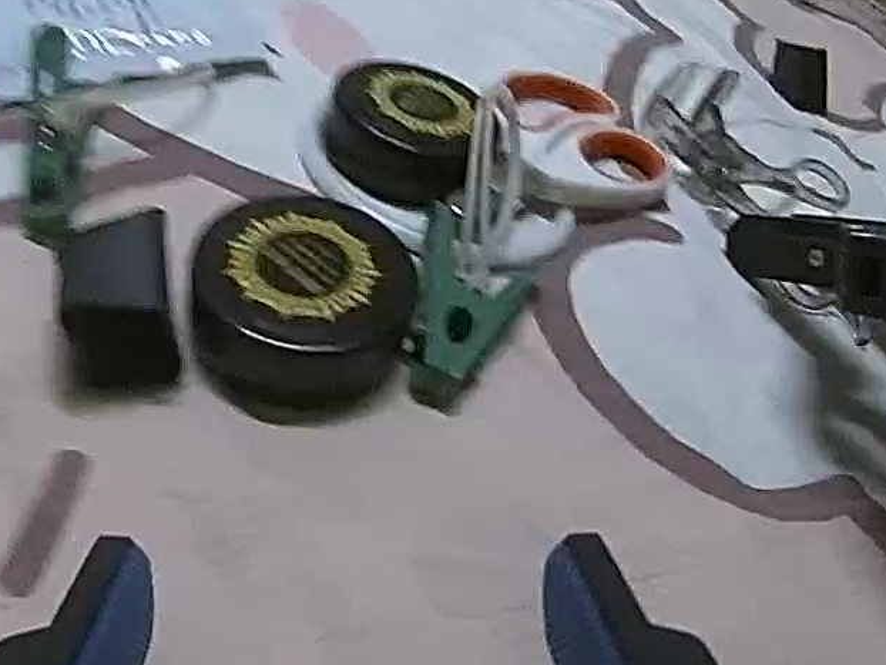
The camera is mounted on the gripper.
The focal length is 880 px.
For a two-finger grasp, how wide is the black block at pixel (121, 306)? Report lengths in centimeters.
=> 2.2 cm
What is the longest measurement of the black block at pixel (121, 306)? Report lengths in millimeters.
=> 35 mm
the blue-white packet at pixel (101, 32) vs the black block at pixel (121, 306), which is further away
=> The blue-white packet
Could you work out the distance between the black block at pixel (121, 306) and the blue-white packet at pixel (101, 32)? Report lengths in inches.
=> 4.8 in
